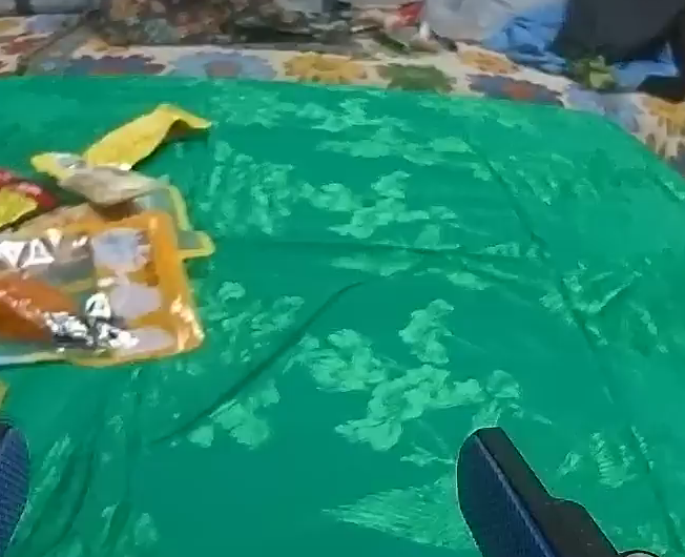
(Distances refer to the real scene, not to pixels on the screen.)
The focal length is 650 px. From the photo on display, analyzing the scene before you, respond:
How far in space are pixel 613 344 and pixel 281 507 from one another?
23.3cm

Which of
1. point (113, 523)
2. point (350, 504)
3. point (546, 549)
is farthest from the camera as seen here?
point (350, 504)

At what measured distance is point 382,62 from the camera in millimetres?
1112

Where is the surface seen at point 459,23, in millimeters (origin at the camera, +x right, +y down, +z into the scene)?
(272, -554, 1346)

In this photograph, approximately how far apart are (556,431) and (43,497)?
0.797 feet

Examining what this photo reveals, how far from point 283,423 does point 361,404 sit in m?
0.041

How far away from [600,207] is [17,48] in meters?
1.019

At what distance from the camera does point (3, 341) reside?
30.1 centimetres

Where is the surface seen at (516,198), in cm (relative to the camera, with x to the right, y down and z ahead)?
(14.7, -6.6, 52.9)

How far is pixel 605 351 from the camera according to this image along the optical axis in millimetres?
371

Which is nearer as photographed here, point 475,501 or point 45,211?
point 475,501

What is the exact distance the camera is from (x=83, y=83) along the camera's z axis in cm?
66.8

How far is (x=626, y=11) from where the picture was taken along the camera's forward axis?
1.248 m

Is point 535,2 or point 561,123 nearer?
point 561,123

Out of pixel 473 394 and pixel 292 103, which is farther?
pixel 292 103

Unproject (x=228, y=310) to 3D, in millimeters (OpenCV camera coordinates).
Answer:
(-64, 18, 361)

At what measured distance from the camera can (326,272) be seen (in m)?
0.406

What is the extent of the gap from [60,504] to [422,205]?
1.147ft

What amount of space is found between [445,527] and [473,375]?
0.329 ft

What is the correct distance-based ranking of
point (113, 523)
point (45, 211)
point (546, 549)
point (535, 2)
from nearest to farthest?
point (546, 549) → point (113, 523) → point (45, 211) → point (535, 2)

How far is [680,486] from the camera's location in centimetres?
28.6

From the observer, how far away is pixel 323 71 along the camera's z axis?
1.035m

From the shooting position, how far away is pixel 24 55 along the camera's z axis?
0.988m
